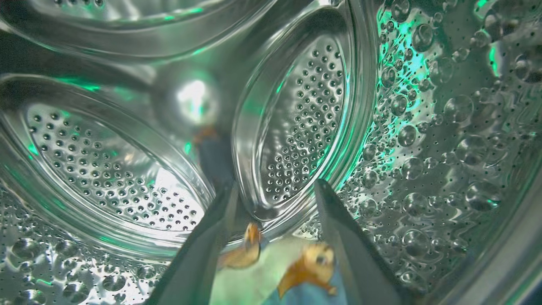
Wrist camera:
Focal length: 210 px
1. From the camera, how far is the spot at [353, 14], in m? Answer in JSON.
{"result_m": 0.22}
